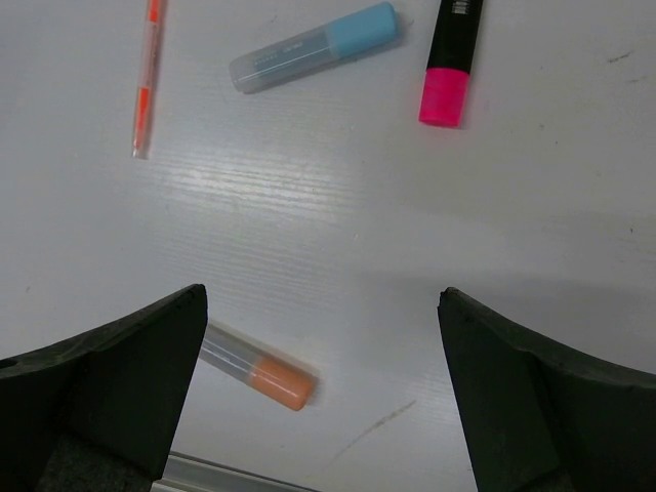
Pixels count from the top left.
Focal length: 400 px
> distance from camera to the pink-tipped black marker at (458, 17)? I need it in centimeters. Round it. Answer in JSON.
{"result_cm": 25}
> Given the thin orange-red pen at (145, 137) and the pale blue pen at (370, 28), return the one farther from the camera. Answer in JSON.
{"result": "thin orange-red pen"}
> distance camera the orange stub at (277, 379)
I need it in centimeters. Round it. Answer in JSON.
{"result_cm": 29}
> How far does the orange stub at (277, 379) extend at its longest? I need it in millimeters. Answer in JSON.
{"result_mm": 45}
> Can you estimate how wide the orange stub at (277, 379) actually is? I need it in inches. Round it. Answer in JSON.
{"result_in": 1}
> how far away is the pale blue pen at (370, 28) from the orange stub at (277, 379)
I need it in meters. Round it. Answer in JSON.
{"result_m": 0.25}
